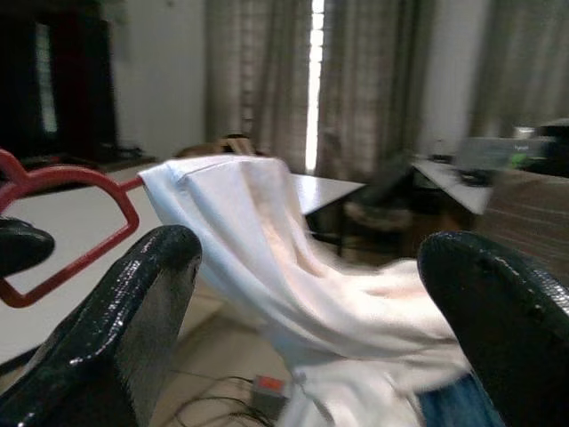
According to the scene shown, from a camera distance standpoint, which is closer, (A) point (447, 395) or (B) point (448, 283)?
(B) point (448, 283)

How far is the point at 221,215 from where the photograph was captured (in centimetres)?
26.8

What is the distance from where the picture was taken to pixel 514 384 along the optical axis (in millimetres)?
72

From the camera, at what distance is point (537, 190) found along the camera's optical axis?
2.409 feet

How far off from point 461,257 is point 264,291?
0.22 meters

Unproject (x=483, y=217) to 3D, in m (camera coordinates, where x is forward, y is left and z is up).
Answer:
(0.767, -0.428, -0.017)

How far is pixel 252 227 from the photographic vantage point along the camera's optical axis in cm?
29.0

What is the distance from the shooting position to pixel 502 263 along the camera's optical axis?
73 millimetres

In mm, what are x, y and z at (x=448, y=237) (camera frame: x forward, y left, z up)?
(90, -41, -7)

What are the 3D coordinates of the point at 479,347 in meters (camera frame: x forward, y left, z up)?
(0.081, -0.044, -0.031)

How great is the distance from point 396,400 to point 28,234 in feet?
1.05

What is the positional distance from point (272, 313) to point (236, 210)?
0.297 feet

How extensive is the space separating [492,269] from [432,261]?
2.1 cm

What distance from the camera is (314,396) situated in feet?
1.06

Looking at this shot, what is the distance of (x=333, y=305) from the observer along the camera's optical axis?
32.4 cm

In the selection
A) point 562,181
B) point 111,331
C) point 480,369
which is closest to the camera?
point 111,331

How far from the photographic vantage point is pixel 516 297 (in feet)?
0.23

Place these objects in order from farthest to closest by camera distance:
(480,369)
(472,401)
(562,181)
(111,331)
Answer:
(562,181) > (472,401) > (480,369) > (111,331)

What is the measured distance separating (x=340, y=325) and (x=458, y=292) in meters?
0.25

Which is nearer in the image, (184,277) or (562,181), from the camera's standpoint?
(184,277)

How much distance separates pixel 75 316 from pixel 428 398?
1.171 feet

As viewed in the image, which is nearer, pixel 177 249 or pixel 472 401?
pixel 177 249

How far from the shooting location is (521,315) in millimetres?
68
